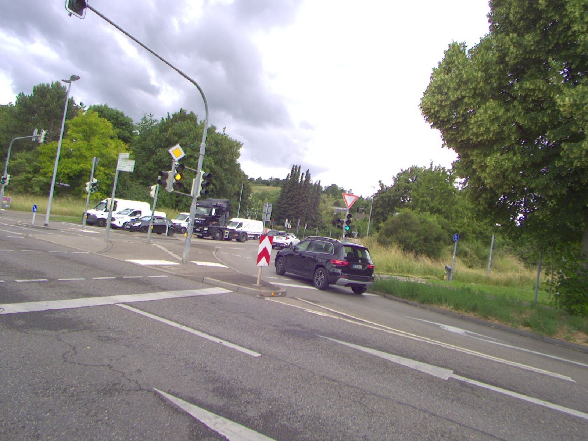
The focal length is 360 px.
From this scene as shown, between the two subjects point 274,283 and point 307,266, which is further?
point 307,266

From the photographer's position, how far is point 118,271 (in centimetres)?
896

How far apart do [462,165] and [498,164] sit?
4307 mm

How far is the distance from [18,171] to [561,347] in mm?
55477

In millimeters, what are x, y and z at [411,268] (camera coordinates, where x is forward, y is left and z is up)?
(23185, -7463, -2965)

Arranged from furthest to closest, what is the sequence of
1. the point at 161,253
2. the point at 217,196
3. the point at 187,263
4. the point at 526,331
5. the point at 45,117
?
1. the point at 217,196
2. the point at 45,117
3. the point at 161,253
4. the point at 187,263
5. the point at 526,331

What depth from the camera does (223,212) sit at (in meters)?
34.1

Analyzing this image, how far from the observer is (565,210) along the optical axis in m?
12.0

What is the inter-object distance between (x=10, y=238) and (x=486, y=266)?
2888 cm

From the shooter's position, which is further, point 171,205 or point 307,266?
point 171,205

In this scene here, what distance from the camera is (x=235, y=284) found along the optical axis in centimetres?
865

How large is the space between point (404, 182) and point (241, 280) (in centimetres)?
3869

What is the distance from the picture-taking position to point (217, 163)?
62471 millimetres

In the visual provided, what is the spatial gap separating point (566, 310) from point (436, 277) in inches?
477

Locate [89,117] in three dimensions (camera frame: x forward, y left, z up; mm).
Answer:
(48150, 27194, 13181)

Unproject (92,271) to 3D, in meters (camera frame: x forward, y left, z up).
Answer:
(8.39, 4.72, -1.16)

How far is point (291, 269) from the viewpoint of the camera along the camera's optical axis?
13.4 metres

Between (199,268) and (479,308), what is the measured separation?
8.61m

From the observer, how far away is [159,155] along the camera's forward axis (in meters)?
54.9

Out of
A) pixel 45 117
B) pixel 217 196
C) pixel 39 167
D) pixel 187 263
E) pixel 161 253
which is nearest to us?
pixel 187 263

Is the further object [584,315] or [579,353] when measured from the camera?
[584,315]

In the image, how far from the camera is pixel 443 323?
29.7ft

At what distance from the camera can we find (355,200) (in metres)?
18.0
